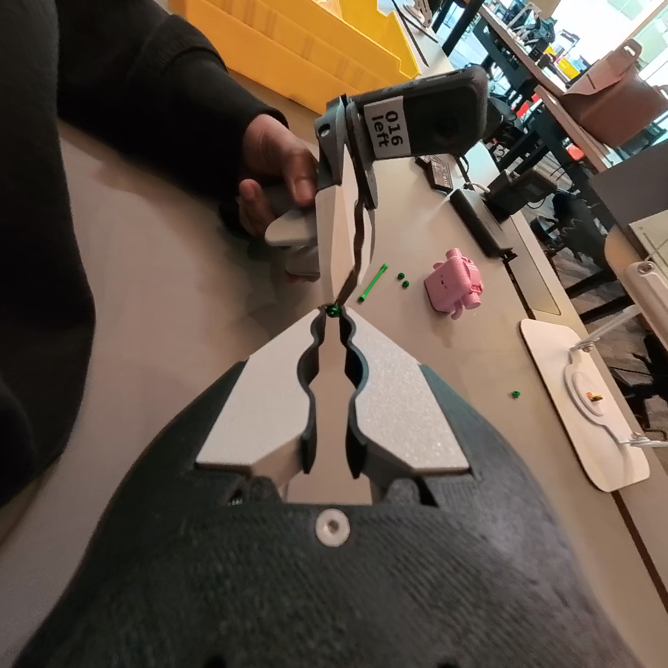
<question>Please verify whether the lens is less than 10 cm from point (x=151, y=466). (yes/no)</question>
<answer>Yes</answer>
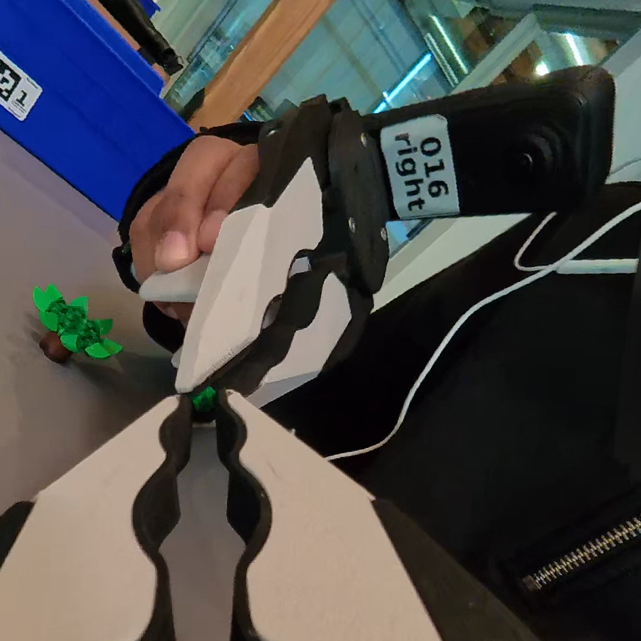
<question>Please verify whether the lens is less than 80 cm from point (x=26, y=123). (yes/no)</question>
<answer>Yes</answer>
